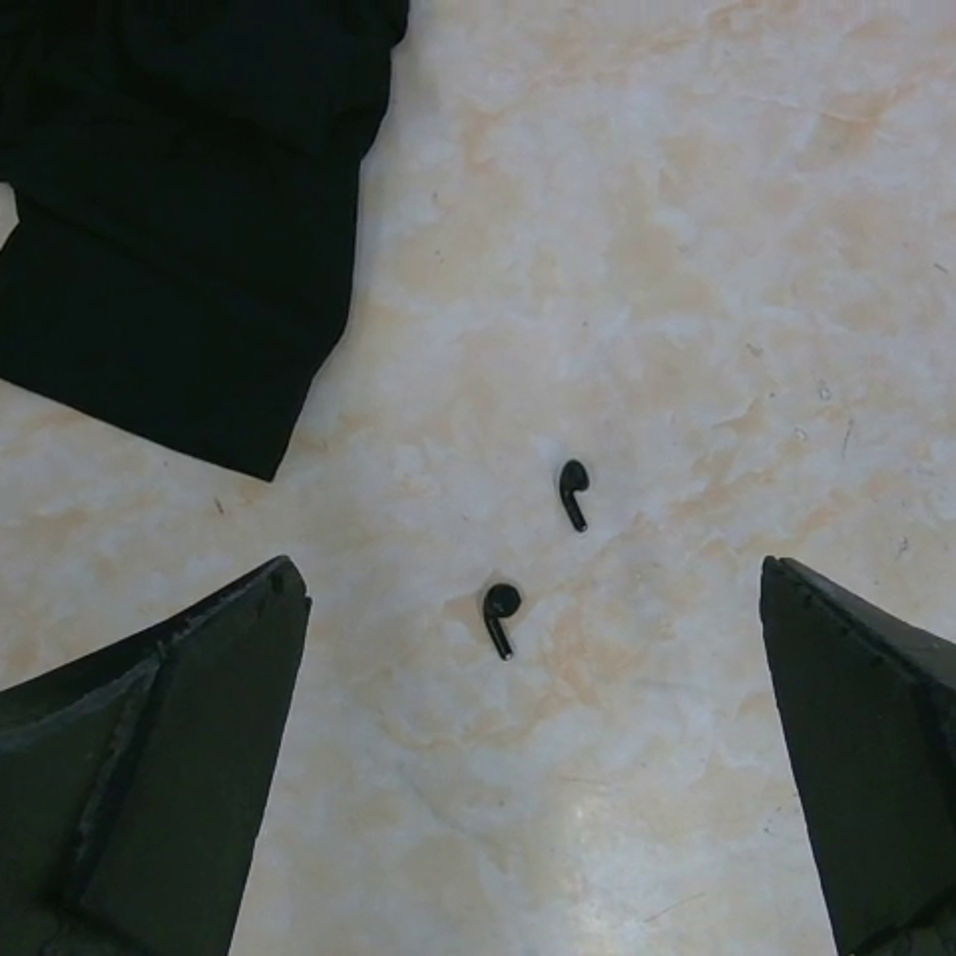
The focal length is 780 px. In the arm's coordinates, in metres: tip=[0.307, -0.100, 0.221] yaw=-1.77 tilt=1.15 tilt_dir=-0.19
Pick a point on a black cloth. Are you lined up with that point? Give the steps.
Black cloth: at (176, 140)
Going straight down, the gripper lands at: (551, 650)
Gap right in the picture ~ -0.182 m
Gap up in the picture ~ 0.238 m
Picture right, in the arm's axes = (cos(yaw), sin(yaw)) = (cos(-1.77), sin(-1.77)) = (-0.198, -0.980)
Picture up, in the arm's axes = (-sin(yaw), cos(yaw)) = (0.980, -0.198)
Move = gap right * picture right + gap up * picture up = -0.182 * (-0.198, -0.980) + 0.238 * (0.980, -0.198) = (0.269, 0.131) m
Target = tip + move = (0.307, -0.100) + (0.269, 0.131) = (0.576, 0.031) m
Length of the move = sqrt(0.269**2 + 0.131**2) = 0.299 m
Lined up (within 0.02 m)? 0.299 >= 0.02, so no
